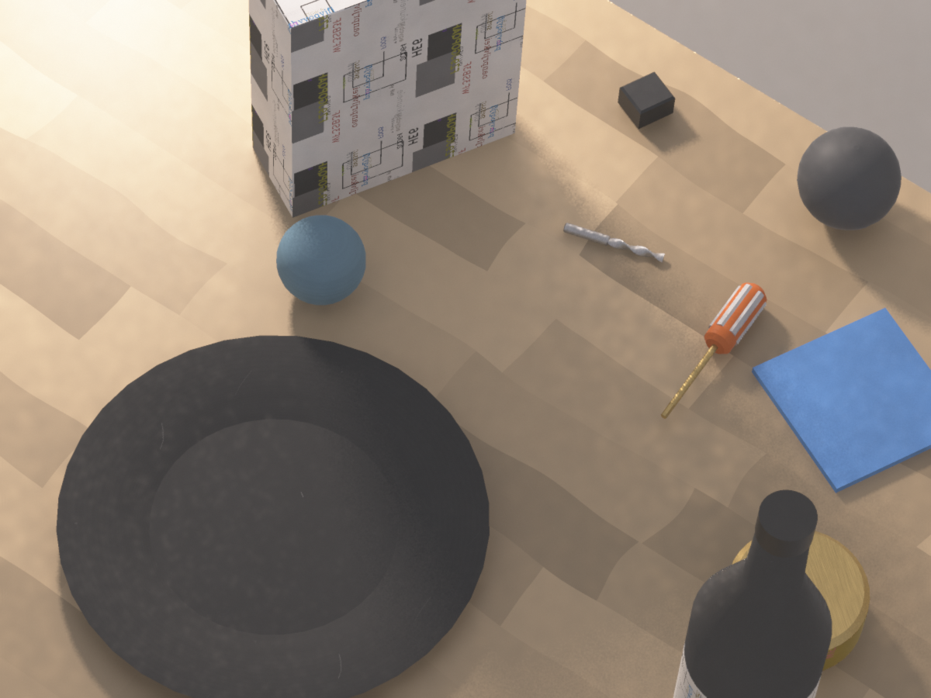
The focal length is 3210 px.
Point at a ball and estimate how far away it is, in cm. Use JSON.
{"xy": [849, 178], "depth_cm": 203.4}
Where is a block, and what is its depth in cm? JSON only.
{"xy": [646, 100], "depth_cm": 211.3}
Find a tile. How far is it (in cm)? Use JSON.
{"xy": [854, 398], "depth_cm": 201.0}
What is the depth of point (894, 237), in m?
2.085
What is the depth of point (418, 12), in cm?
195.7
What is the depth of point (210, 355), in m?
1.998
